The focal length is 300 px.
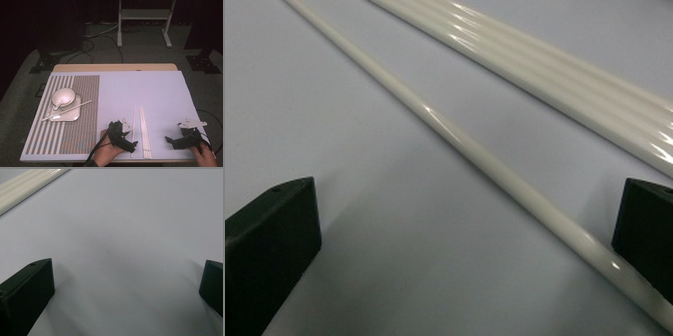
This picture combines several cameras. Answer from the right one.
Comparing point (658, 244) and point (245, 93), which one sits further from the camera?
point (245, 93)

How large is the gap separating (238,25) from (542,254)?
16.5 centimetres

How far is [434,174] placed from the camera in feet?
0.356

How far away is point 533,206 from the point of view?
0.341 ft

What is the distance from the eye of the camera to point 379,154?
0.111m

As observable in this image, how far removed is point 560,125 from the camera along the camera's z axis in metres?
0.118

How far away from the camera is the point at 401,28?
0.458 feet

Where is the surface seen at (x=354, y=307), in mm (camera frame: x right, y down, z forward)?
(-28, 41, 89)

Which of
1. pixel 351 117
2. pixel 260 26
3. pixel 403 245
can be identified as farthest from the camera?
pixel 260 26

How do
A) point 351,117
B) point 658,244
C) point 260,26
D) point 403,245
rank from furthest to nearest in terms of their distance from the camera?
1. point 260,26
2. point 351,117
3. point 403,245
4. point 658,244

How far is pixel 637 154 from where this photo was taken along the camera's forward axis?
110mm

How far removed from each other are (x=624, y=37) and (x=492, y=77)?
0.067 metres

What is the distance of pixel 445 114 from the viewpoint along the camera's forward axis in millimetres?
120

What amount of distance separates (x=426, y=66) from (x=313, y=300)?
98 millimetres

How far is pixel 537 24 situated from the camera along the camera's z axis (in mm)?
143

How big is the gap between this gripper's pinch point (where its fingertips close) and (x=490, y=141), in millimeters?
20

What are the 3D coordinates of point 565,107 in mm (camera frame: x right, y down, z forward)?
(45, -23, 118)

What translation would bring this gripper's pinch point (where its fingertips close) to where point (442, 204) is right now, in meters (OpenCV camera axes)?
(-0.008, 0.005, -0.010)

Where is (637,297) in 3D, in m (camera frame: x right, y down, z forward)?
(0.056, 0.038, 0.091)

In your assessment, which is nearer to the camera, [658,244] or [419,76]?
[658,244]

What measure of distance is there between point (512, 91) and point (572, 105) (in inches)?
0.93

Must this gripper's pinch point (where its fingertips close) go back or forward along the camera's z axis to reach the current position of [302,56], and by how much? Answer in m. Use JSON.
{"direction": "forward", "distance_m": 0.018}

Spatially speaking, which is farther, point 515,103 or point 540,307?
point 515,103

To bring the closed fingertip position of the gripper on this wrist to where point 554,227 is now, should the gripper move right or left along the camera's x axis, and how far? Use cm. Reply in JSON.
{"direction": "right", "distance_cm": 2.9}

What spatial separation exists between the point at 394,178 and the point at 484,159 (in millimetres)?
33

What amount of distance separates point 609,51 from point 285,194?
0.141 m

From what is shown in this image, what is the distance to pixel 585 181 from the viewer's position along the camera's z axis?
108mm
